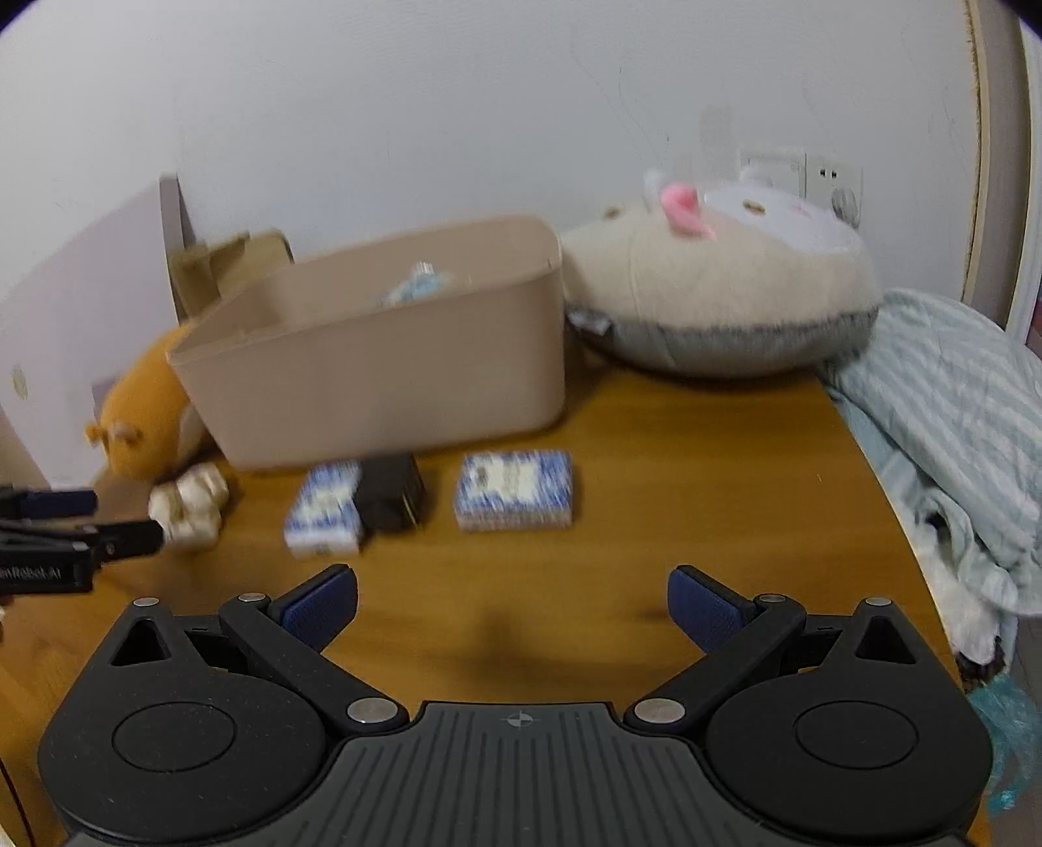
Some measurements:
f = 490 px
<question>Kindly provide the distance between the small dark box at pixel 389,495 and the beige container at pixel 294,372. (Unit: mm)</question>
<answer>101 mm.</answer>
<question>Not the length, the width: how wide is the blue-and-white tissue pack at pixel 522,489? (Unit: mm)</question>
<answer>65 mm.</answer>
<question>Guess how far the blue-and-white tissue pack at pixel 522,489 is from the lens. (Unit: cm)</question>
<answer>27 cm.</answer>
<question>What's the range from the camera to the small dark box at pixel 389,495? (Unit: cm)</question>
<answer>27 cm.</answer>
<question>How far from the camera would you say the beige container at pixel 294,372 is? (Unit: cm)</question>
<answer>28 cm.</answer>
